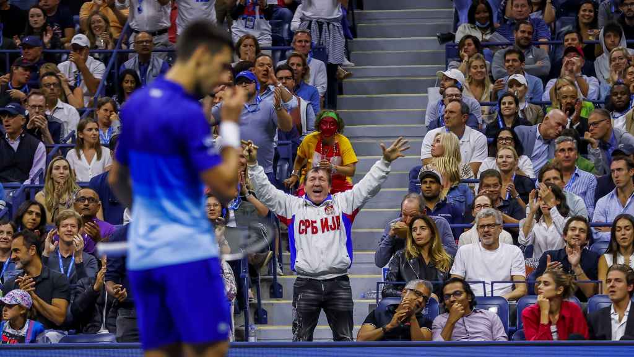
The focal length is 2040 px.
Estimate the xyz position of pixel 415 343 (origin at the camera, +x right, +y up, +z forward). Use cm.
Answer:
(55, -93, 1147)

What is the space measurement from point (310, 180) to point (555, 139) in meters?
4.67

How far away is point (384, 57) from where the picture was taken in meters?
27.4

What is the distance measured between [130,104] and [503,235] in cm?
1084

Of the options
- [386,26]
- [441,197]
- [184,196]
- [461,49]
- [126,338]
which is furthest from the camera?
[386,26]

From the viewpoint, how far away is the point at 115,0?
2778 cm

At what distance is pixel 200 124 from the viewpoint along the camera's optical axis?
689cm

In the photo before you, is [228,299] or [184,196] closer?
[184,196]

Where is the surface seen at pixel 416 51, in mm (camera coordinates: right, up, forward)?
(1346, 1713, 27531)

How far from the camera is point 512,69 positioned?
75.3 ft

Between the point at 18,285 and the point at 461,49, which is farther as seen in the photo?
the point at 461,49

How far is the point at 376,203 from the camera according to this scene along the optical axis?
72.5ft

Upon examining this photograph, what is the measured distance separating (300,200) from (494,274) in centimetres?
175

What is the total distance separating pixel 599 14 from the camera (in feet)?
85.1

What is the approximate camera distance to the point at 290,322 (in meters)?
18.8

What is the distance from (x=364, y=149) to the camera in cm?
2389

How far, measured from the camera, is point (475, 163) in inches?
793

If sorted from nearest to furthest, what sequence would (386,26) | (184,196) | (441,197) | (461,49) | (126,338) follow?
1. (184,196)
2. (126,338)
3. (441,197)
4. (461,49)
5. (386,26)

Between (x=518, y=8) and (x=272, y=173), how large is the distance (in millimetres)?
6584

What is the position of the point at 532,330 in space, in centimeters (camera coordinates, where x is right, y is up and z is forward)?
(154, -109, 1466)

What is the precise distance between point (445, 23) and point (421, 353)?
1731cm

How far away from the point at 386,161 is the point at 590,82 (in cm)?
862
